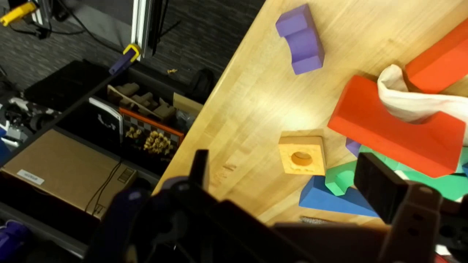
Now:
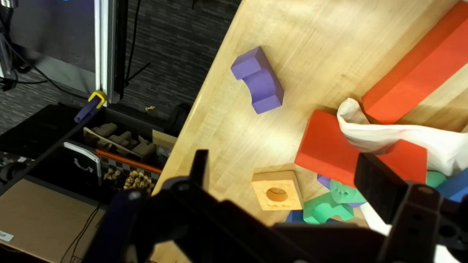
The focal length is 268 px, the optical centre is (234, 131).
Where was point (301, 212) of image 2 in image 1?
[323, 177]
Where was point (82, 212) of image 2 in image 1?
[105, 165]
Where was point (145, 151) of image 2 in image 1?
[165, 113]
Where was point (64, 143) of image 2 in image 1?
[89, 99]
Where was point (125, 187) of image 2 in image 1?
[145, 146]
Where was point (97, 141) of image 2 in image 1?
[119, 99]
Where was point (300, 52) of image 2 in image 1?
[348, 12]
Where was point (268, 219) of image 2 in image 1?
[288, 183]
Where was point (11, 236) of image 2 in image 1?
[42, 180]
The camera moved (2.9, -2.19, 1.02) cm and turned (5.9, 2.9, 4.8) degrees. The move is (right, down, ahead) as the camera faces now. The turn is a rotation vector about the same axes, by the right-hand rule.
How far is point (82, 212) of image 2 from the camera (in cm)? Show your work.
Match in image 1: (105, 165)
Lens distortion: small
Corrected for the turn = (105, 165) rotated by (-5.9, -2.9, -4.8) degrees = (90, 207)
Parallax in x = 90 - 82 = 8 px, too small to triangulate
Estimated depth ≈ 116.4 cm
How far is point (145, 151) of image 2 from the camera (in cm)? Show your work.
Match in image 1: (165, 113)
Lens distortion: small
Corrected for the turn = (165, 113) rotated by (-5.9, -2.9, -4.8) degrees = (150, 147)
Parallax in x = 150 - 145 = 5 px, too small to triangulate
Estimated depth ≈ 152.5 cm
